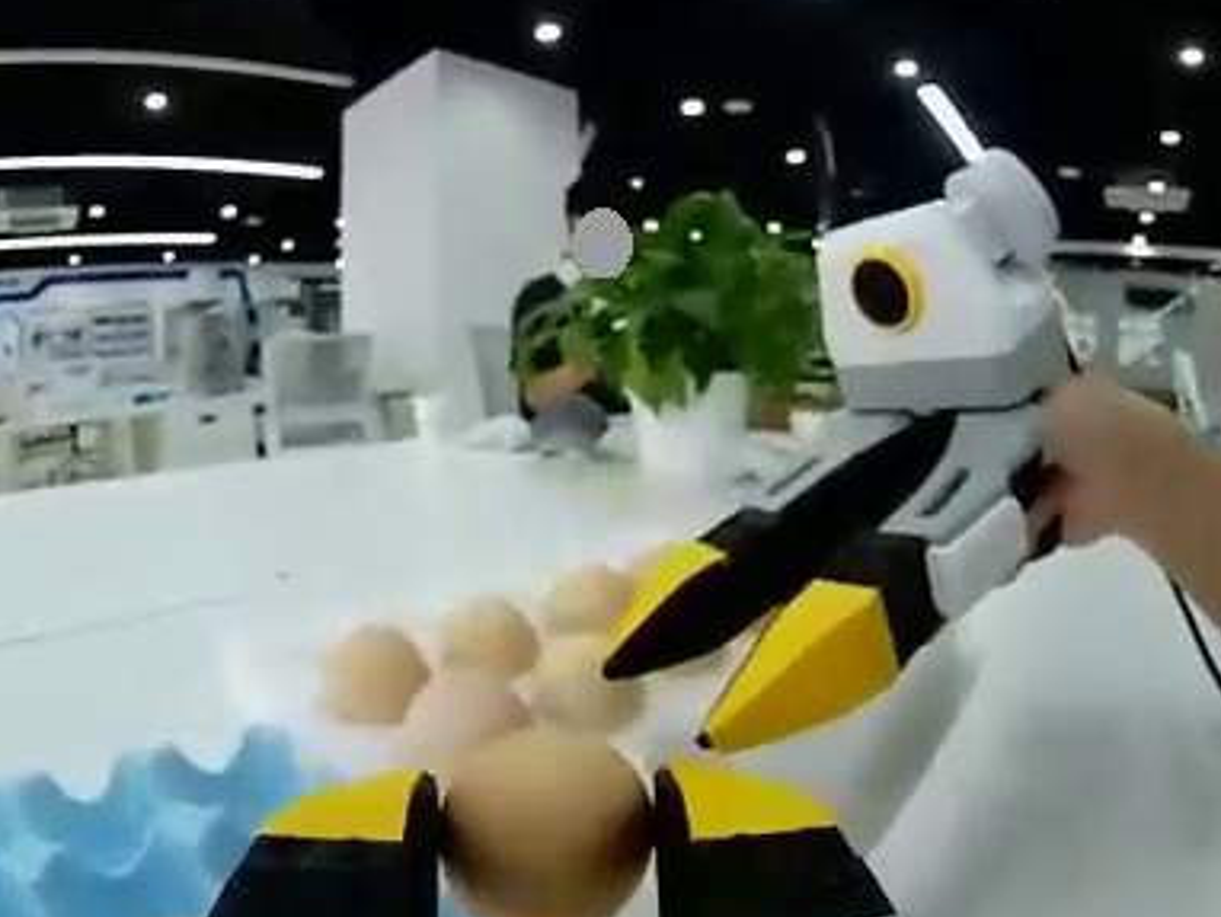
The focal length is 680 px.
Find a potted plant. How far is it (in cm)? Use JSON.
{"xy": [707, 324], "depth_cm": 68.4}
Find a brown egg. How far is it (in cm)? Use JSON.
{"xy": [573, 694], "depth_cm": 21.1}
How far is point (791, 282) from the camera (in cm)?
72.0
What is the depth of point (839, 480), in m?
0.20
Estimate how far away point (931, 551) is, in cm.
14.5
